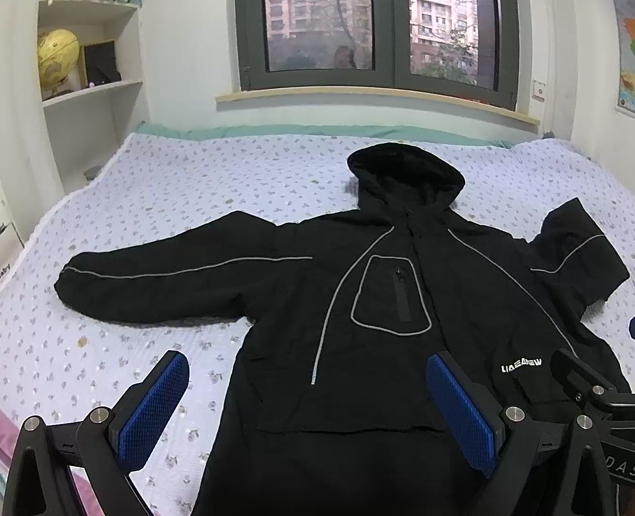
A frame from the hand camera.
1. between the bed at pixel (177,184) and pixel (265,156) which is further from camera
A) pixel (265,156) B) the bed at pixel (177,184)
A)
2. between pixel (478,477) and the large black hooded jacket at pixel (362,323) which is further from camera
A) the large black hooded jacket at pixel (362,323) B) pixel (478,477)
A)
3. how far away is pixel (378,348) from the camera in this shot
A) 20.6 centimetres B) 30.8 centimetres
B)
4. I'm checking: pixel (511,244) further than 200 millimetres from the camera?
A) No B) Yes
B)
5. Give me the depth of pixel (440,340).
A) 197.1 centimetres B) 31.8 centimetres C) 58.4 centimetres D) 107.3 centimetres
B)
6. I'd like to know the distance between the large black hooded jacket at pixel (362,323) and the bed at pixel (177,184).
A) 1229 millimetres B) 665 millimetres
B)
